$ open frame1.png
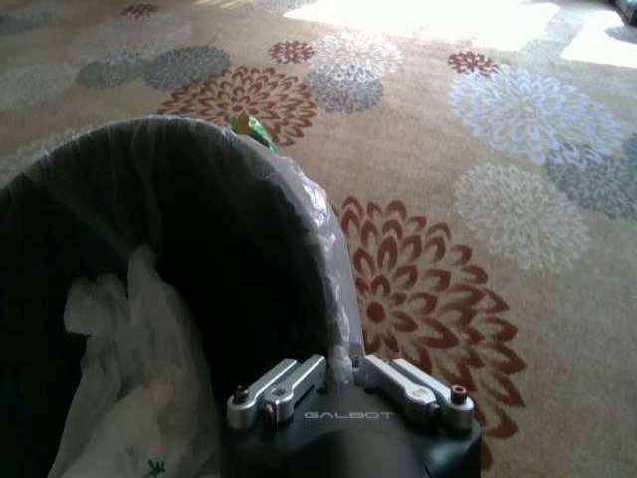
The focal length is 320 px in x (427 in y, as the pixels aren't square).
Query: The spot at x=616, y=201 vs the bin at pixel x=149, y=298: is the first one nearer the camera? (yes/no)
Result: No.
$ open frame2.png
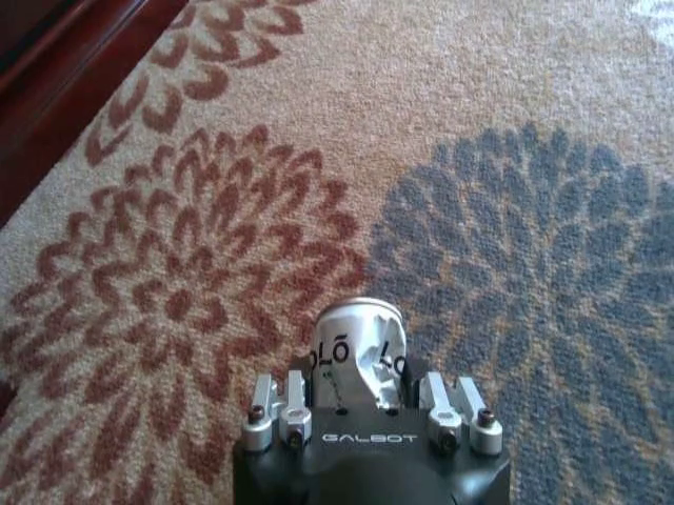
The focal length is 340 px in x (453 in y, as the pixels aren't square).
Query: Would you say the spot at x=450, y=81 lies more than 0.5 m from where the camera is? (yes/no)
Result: No.
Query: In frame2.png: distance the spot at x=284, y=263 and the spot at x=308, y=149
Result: approx 0.095 m
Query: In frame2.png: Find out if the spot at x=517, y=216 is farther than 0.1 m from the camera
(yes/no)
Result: Yes.
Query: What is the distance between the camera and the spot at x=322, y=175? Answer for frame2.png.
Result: The camera is 0.302 m from the spot at x=322, y=175.
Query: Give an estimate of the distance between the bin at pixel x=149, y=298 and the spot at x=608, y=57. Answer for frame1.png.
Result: 1.979 m
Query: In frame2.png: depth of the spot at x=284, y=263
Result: Somewhere near 0.265 m.
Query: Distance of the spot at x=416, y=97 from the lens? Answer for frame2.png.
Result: 0.331 m or so.
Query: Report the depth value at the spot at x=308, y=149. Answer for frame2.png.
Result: About 0.318 m from the camera.
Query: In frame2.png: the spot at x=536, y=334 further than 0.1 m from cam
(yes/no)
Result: Yes.
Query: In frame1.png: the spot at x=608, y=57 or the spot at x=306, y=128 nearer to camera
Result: Going with the spot at x=306, y=128.
